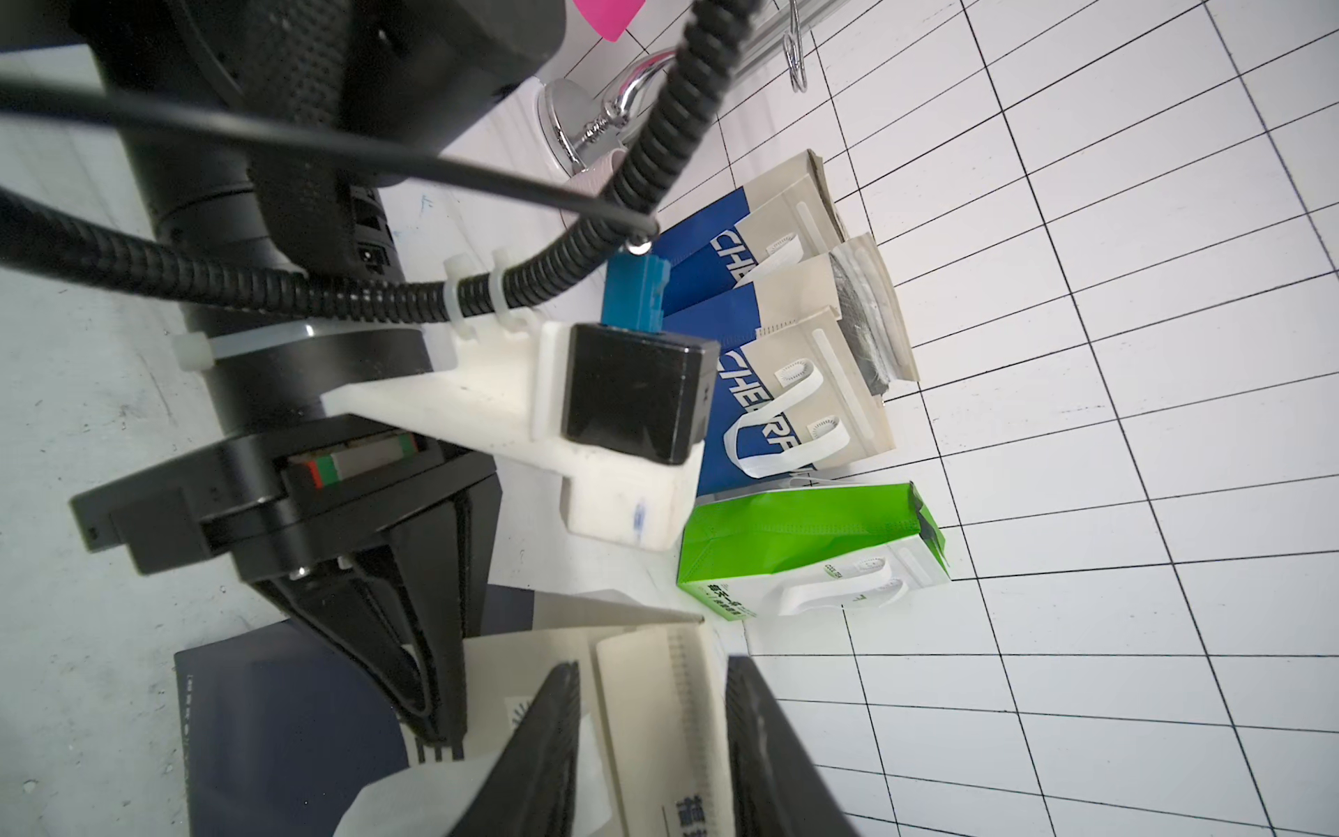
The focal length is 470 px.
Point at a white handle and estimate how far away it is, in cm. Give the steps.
Position in the image: (806, 597)
Opposite edges: (778, 612), (894, 578)
Size in the image = √((894 − 778)² + (612 − 578)²) = 121 px
Actual size ≈ 11.8 cm
Depth = focal length × actual size ÷ size in the image = 470 × 11.8 ÷ 121 = 45.8 cm
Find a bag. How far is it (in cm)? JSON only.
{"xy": [783, 553], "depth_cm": 49.7}
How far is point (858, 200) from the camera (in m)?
0.641
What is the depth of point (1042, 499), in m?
0.517
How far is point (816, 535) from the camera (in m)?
0.487
